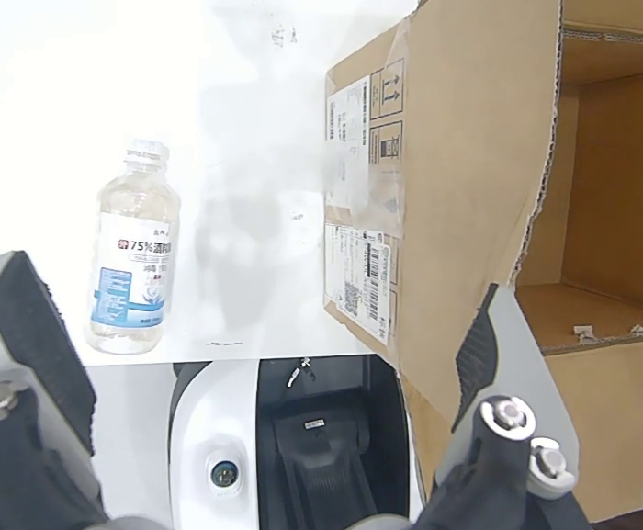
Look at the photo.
Under 1200 mm from the camera, the box at [609, 193]?
Answer:
yes
Tell me the distance from the viewpoint to the bottle at [136, 246]. Give it in mm. Digits only.
Answer:
337
pixel [438, 28] further than 100 mm from cam
Answer:
yes
Find the distance between the bottle at [136, 246] and pixel [438, 28]. Give it in mm. Digits only.
Answer:
256
